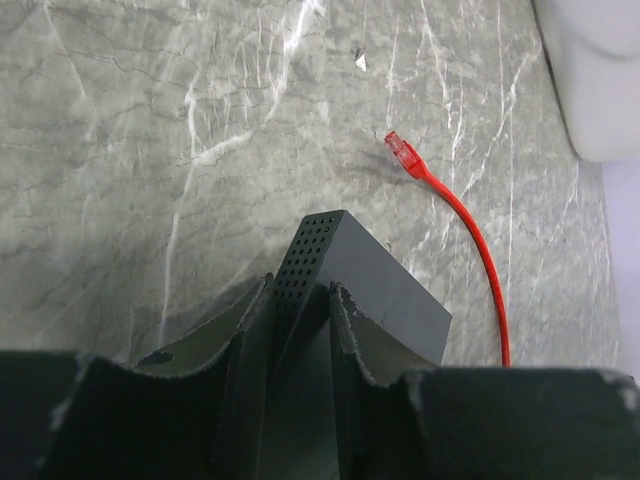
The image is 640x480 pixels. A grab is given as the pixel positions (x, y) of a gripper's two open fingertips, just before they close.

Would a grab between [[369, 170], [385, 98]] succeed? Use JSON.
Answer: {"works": false, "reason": "misses"}

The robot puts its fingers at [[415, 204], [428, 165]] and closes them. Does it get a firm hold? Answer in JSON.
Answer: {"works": false, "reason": "slips"}

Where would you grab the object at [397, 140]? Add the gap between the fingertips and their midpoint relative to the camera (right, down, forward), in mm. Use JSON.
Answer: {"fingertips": [[399, 185], [411, 137]], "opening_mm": 36, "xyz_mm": [52, -49, 234]}

